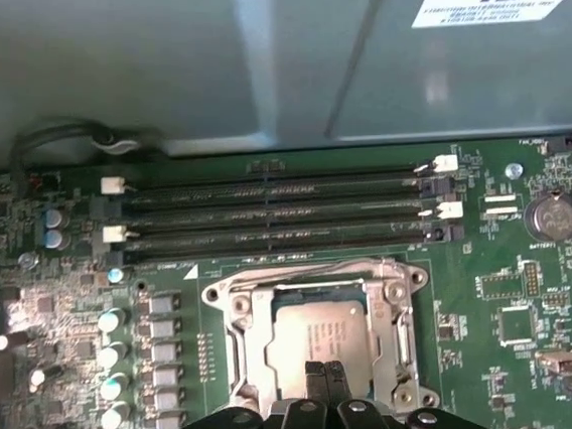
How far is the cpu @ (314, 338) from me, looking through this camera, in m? Approximately 0.172m.
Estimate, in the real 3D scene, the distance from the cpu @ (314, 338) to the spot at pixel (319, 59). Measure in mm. Approximately 116mm.
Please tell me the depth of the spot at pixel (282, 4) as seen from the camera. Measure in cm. Approximately 8.0cm.
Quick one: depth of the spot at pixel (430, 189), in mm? Approximately 176mm.
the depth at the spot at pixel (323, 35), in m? Approximately 0.093m.
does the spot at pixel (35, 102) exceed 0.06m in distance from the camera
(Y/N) Y.
